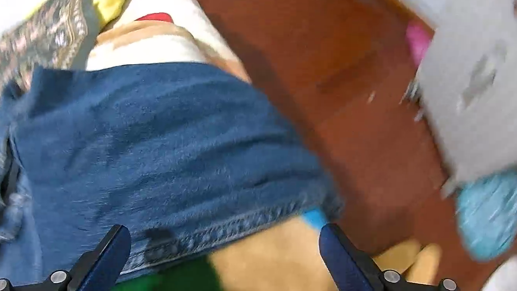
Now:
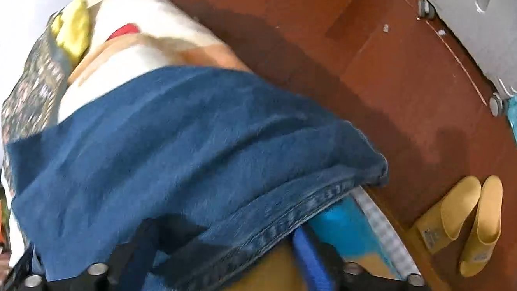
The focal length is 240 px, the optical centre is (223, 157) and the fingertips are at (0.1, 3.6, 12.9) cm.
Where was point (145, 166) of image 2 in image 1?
[176, 133]
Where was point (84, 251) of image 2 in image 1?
[92, 189]
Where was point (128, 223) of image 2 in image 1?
[147, 174]
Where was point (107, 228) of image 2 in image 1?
[125, 173]
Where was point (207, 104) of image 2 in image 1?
[237, 103]
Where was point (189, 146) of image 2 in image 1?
[216, 129]
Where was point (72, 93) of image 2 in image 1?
[104, 51]
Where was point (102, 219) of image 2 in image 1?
[122, 164]
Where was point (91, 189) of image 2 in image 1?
[122, 135]
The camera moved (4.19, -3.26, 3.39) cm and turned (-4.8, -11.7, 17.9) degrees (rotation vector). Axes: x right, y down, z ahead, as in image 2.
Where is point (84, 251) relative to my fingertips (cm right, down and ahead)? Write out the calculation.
In image 1: (92, 189)
Lens distortion: too large to triangulate
Estimated depth: about 11.6 cm
Right of the camera: about -8.2 cm
Down from the camera: about 5.5 cm
From the fingertips = (right, down, depth) - fingertips = (-8.2, 5.5, 11.6) - (0.1, 3.6, 12.9) = (-8.3, 1.9, -1.3) cm
If I closed now, would that point be between the fingertips? no
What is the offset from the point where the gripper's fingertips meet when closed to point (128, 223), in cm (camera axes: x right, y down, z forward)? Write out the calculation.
In image 1: (147, 174)
Lens distortion: too large to triangulate
Estimated depth: about 11.1 cm
Right of the camera: about -4.8 cm
Down from the camera: about 3.3 cm
From the fingertips = (right, down, depth) - fingertips = (-4.8, 3.3, 11.1) - (0.1, 3.6, 12.9) = (-4.9, -0.3, -1.8) cm
If I closed now, would that point be between the fingertips? maybe
